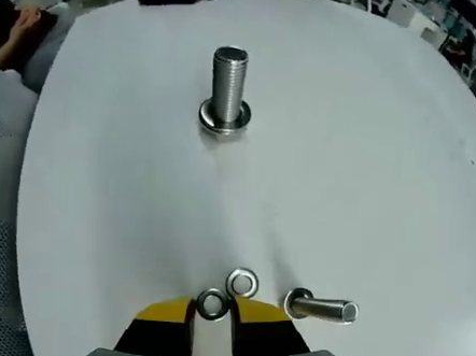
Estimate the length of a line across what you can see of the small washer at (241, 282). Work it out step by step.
Actual size ≈ 1.9 cm
Endpoints: (226, 281), (259, 284)
Apparent size = √((259 − 226)² + (284 − 281)²) = 33 px
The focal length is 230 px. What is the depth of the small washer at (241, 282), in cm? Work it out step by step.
Distance = focal length × actual size ÷ apparent size = 230 × 1.9 ÷ 33 = 13.2 cm
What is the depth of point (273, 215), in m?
0.141
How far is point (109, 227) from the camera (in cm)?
13.9
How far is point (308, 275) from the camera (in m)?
0.126
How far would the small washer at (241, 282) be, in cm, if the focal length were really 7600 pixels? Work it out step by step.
Distance = focal length × actual size ÷ apparent size = 7600 × 1.9 ÷ 33 = 437.6 cm
